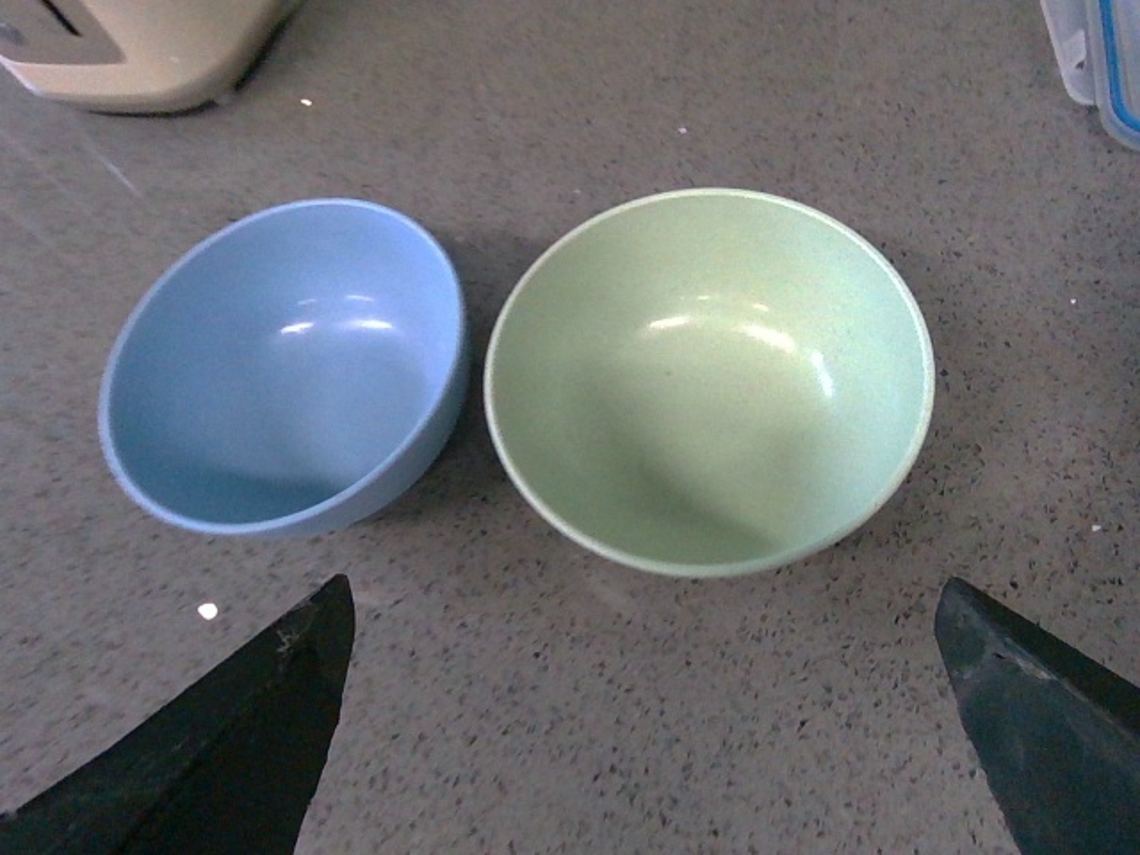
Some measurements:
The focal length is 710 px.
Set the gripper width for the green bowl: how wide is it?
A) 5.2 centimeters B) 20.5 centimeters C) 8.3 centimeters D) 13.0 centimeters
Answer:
D
